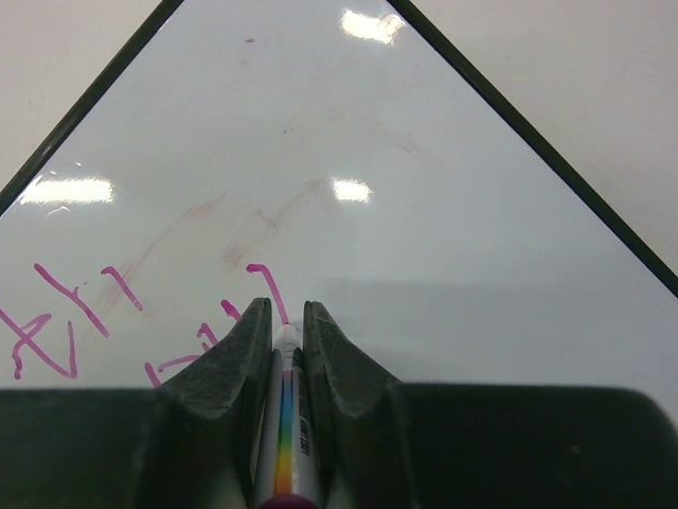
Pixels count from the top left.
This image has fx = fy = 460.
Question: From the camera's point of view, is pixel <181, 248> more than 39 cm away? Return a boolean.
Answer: False

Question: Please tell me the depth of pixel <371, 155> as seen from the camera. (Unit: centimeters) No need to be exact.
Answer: 18

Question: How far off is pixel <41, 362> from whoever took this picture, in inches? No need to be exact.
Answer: 7

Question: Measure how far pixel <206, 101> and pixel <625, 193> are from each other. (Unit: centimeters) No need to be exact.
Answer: 25

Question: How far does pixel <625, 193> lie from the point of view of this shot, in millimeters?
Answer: 283

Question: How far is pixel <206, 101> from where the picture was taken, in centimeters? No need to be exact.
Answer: 17

